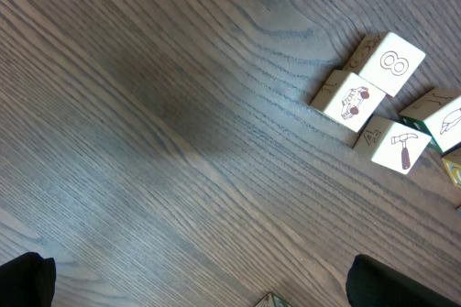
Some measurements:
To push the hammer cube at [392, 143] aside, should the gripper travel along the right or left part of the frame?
right
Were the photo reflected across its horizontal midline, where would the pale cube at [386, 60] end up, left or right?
right
